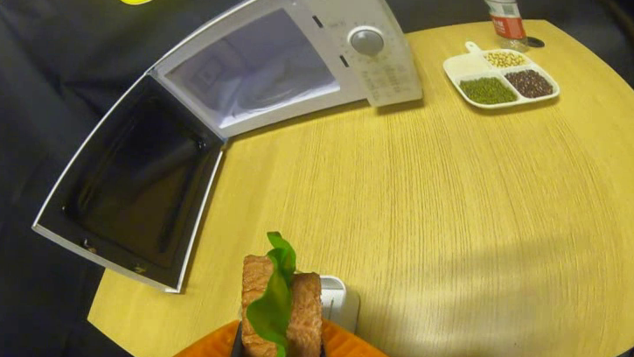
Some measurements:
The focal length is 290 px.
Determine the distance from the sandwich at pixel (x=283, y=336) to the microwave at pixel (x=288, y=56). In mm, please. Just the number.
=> 483
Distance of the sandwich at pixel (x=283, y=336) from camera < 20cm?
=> yes
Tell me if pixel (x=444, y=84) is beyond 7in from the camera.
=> yes
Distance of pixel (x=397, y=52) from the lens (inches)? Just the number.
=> 12.3
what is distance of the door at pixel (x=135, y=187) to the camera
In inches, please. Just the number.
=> 12.6
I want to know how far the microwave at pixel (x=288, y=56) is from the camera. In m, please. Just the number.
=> 0.458
